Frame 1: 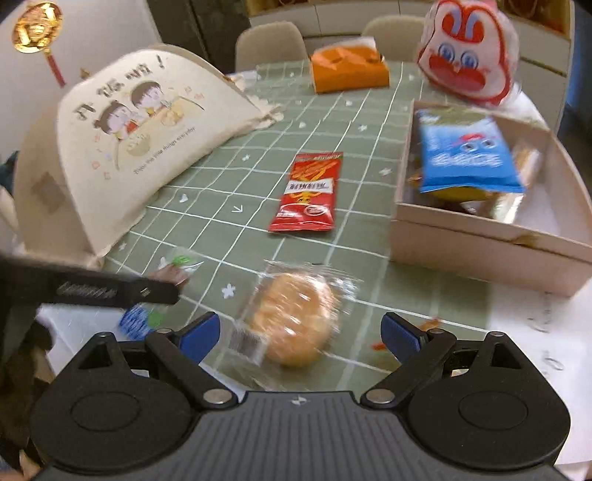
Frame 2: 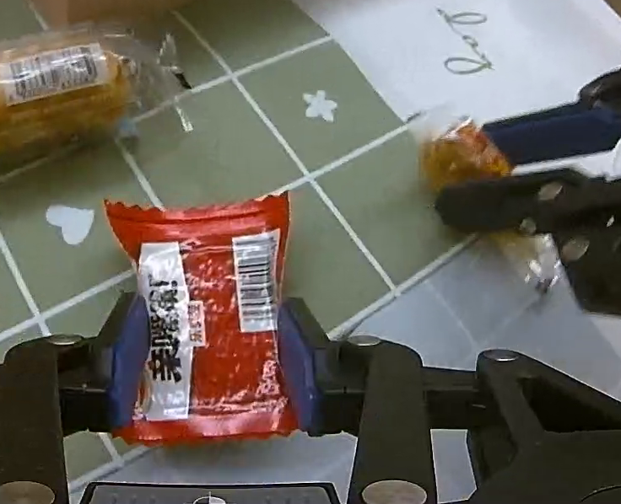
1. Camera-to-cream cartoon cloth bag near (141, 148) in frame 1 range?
13.5 inches
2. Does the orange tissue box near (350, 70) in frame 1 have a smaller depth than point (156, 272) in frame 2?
no
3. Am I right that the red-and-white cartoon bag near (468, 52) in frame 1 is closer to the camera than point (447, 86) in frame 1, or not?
yes
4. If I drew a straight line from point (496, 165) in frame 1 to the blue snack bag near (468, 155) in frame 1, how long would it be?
1.1 inches
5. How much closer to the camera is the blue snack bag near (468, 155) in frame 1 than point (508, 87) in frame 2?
3.5 inches
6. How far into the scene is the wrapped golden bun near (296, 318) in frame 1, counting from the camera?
7.1 inches
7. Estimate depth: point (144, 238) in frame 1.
12.7 inches
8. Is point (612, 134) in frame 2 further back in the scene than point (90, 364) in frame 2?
yes
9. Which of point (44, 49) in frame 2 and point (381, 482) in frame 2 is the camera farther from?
point (44, 49) in frame 2
